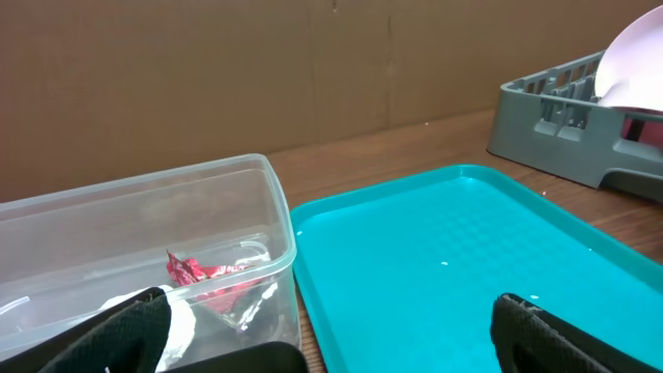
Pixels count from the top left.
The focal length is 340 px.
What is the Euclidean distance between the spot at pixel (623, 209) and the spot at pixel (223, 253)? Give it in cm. 46.7 centimeters.
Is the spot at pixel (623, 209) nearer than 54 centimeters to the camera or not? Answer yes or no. Yes.
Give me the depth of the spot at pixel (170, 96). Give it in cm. 52.2 centimeters.
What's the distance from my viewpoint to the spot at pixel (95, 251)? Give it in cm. 35.2 centimeters.
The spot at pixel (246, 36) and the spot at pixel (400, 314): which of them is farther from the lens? The spot at pixel (246, 36).
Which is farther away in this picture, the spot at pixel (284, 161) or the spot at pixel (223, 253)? The spot at pixel (284, 161).
